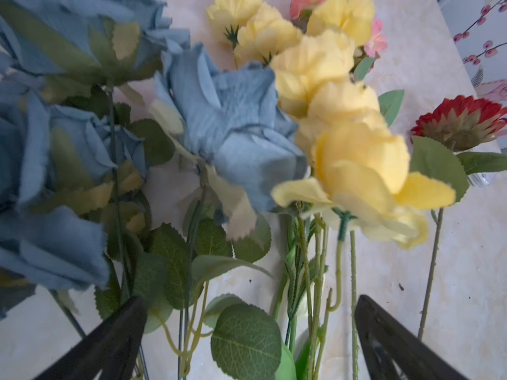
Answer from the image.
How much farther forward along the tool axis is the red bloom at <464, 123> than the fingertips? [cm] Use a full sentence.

Projected onto the approach axis, the distance from the fingertips to the red bloom at <464, 123> comes to 22.0 centimetres.

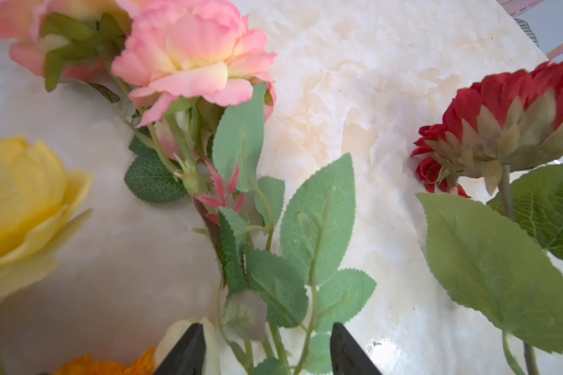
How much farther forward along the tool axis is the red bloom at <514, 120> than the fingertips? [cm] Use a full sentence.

Projected onto the approach axis, the distance from the fingertips to the red bloom at <514, 120> comes to 7.3 centimetres.

